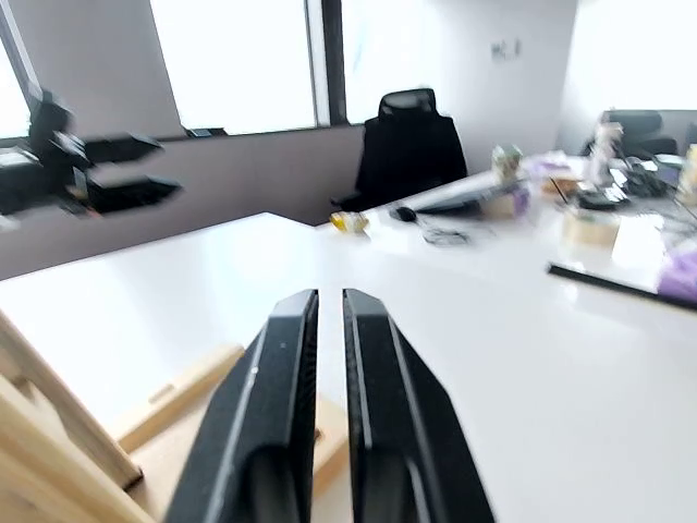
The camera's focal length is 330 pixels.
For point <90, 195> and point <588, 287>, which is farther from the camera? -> Point <588, 287>
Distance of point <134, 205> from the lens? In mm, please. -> 321 mm
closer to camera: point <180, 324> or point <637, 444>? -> Point <637, 444>
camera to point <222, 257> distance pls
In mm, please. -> 762 mm
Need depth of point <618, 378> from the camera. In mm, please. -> 370 mm
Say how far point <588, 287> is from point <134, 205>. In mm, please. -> 666 mm
